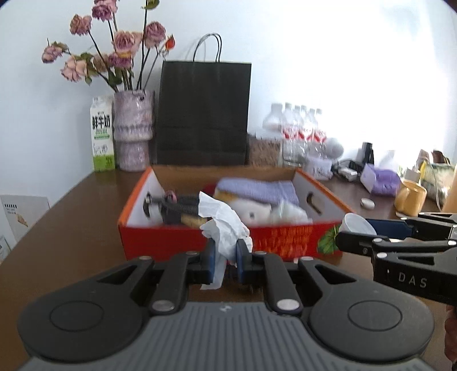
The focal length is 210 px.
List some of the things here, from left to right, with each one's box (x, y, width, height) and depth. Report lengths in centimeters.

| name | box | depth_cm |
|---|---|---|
| dried pink rose | [61, 55, 26, 27] | 36.1 |
| milk carton | [90, 96, 25, 76] | 53.8 |
| dried pink rose | [92, 53, 21, 19] | 46.4 |
| dried pink rose | [109, 52, 23, 17] | 38.8 |
| dried pink rose | [113, 31, 30, 27] | 37.2 |
| marbled flower vase | [114, 90, 41, 82] | 52.8 |
| red cardboard box | [118, 166, 234, 95] | 22.6 |
| dried pink rose | [145, 21, 21, 28] | 39.2 |
| black paper bag | [155, 61, 96, 105] | 56.9 |
| purple folded cloth | [217, 178, 82, 28] | 37.9 |
| white plush toy | [227, 198, 45, 29] | 32.0 |
| clear plastic bottle | [262, 103, 22, 29] | 68.8 |
| clear plastic bottle | [282, 103, 22, 64] | 65.4 |

